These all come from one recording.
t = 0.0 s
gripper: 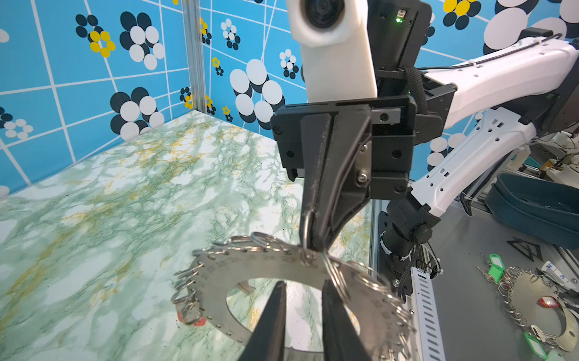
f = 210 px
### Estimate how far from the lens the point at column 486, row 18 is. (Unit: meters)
0.451m

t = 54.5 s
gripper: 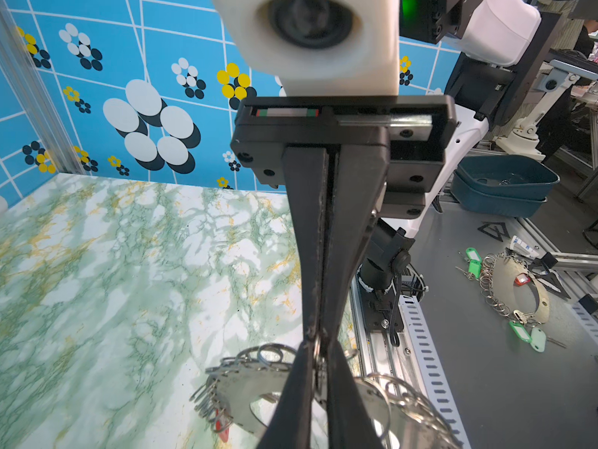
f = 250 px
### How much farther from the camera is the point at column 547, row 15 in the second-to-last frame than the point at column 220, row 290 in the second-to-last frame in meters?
0.286m

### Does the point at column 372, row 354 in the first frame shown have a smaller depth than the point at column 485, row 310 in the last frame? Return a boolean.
True

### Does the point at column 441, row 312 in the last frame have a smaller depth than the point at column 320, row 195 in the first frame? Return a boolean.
False

